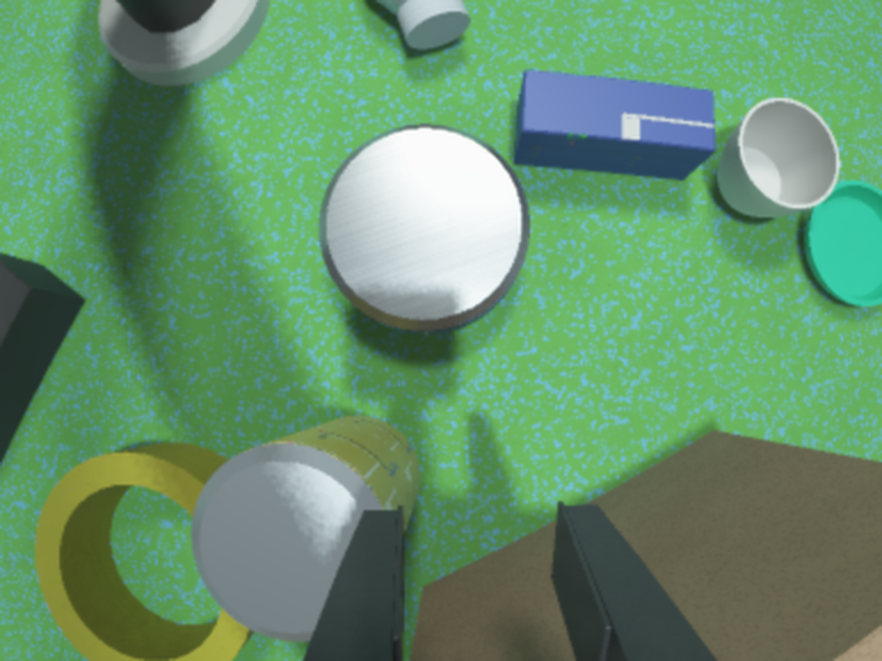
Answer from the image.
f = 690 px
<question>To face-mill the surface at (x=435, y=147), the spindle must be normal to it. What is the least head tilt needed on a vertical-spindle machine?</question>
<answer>0°.</answer>
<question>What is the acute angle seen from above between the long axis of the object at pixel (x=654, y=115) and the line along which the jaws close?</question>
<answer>5°.</answer>
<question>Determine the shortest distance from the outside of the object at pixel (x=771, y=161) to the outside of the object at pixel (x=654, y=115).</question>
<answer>1.0 cm.</answer>
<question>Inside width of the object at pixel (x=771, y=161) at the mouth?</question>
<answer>4.6 cm.</answer>
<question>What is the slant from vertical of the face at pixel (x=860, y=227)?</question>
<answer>90°.</answer>
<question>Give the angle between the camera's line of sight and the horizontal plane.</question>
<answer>86°.</answer>
